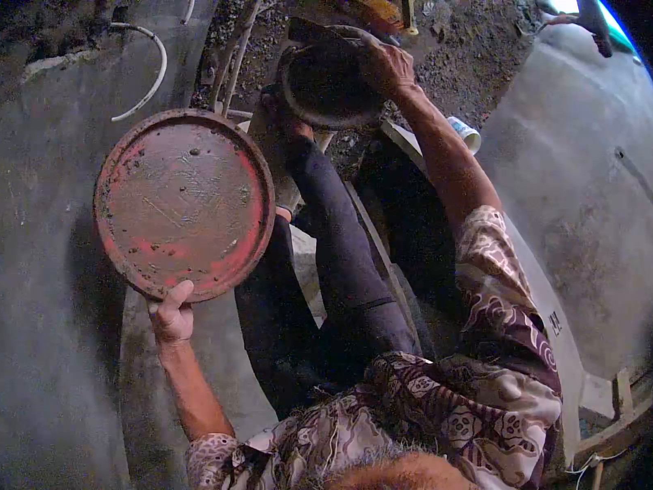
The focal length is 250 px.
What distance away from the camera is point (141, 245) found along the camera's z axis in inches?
11.00

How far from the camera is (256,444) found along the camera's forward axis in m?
0.22

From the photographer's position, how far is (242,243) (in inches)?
16.06

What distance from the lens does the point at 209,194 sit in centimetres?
36.3

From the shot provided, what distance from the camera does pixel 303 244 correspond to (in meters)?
0.49

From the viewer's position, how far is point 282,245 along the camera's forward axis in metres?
0.52

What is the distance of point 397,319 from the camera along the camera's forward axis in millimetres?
417
